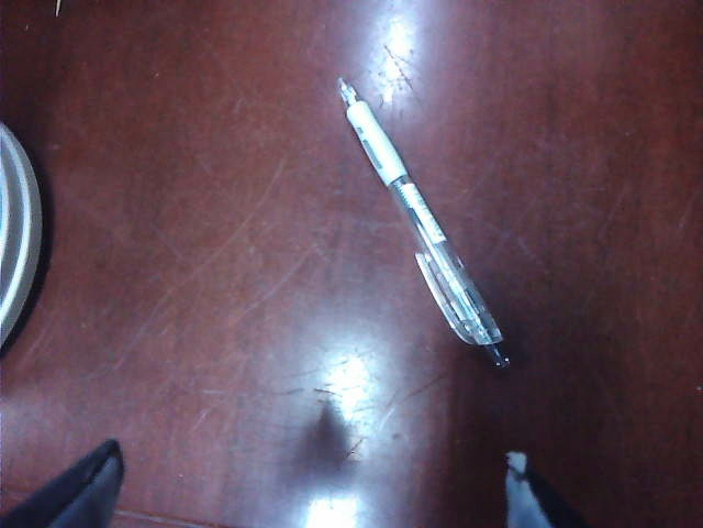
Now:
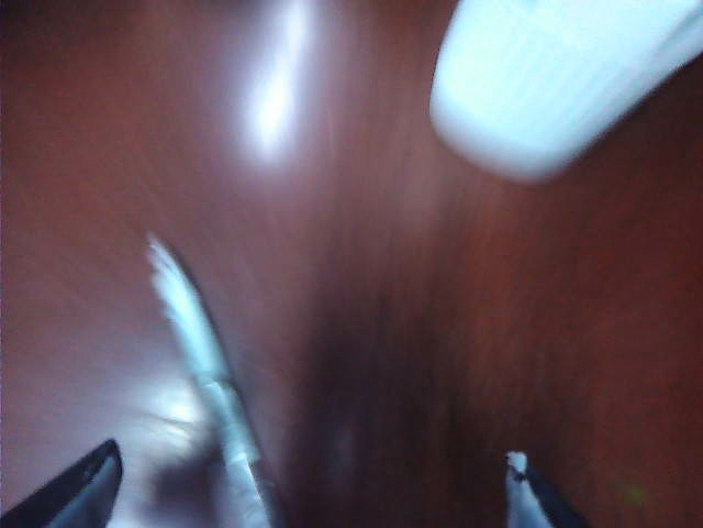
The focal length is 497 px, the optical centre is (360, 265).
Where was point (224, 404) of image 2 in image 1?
[415, 199]
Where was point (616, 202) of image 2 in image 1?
out of view
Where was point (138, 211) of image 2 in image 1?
[321, 60]
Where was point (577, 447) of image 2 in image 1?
out of view
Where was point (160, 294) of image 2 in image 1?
[349, 121]
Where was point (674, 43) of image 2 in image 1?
out of view
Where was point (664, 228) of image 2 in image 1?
out of view
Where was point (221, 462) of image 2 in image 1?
[420, 245]
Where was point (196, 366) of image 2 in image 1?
[387, 172]
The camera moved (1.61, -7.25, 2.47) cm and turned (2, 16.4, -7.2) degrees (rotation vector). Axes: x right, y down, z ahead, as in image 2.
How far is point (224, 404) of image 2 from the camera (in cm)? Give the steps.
Same point in image 1: (415, 199)
Lens distortion: small
Corrected for the turn = (415, 199) rotated by (-2, -16.4, 7.2) degrees = (279, 215)
Disparity in y = 215 - 404 = -189 px
Pixels from centre = 215 - 265 = -50 px
Depth = (focal length * move down - pixels from centre * move ahead) / disparity = (497 * (-7.25) - (-50) * 2.47) / (-189) = (-3603.25 - (-123.5)) / (-189) = -3479.75 / (-189) = 18.4 cm
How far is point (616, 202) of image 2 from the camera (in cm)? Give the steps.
Same point in image 1: out of view, so can't triangulate
Estimated depth: about 23.8 cm
